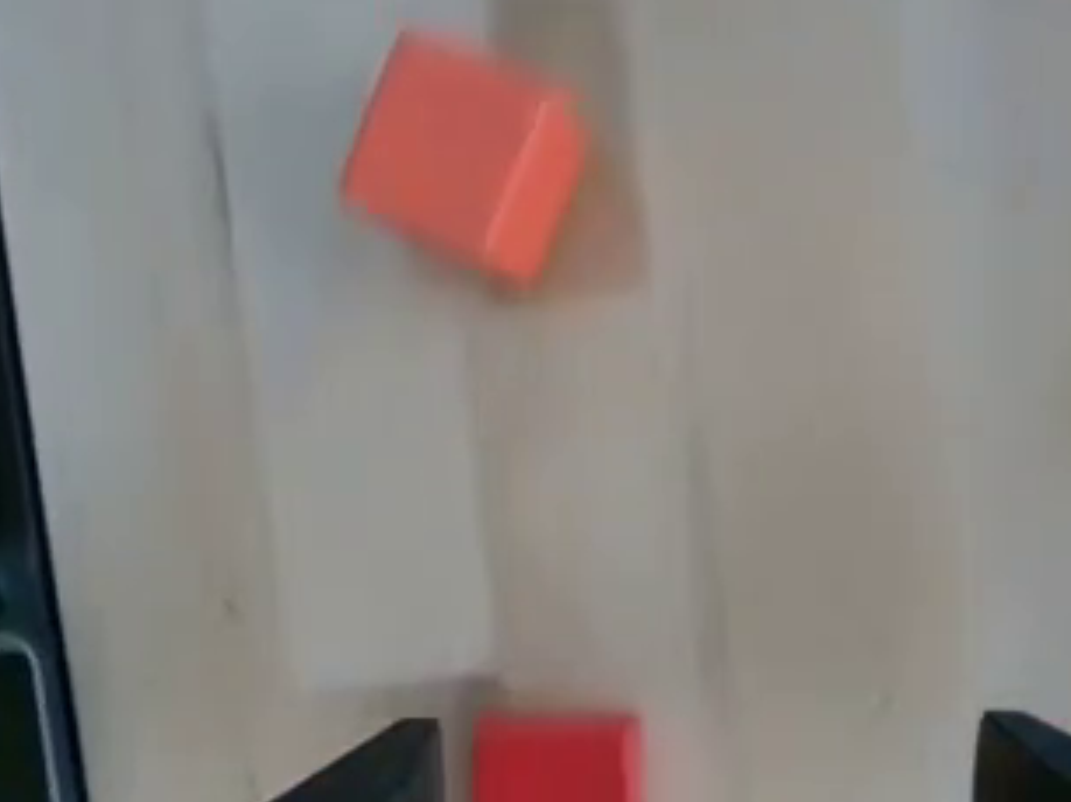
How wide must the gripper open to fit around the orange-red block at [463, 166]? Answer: About 0.038 meters.
